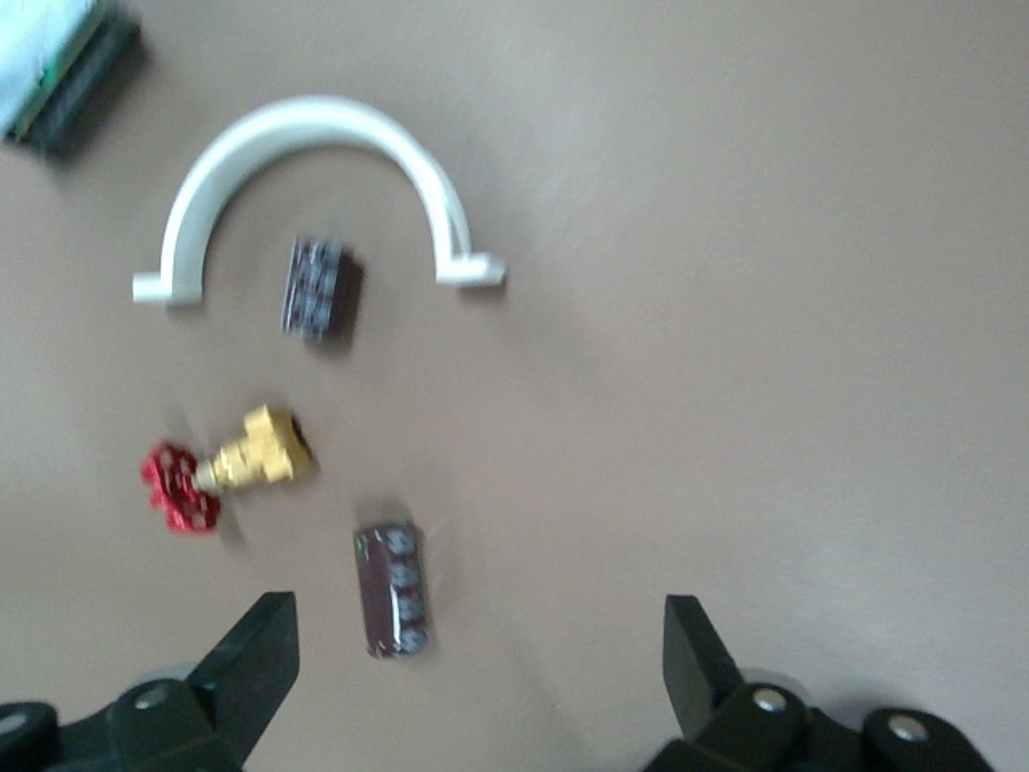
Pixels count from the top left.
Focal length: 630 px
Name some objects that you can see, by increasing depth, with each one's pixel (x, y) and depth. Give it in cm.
- dark red cylinder: [388, 562], 30.6 cm
- brass valve: [272, 449], 31.4 cm
- white plastic arch: [274, 131], 31.7 cm

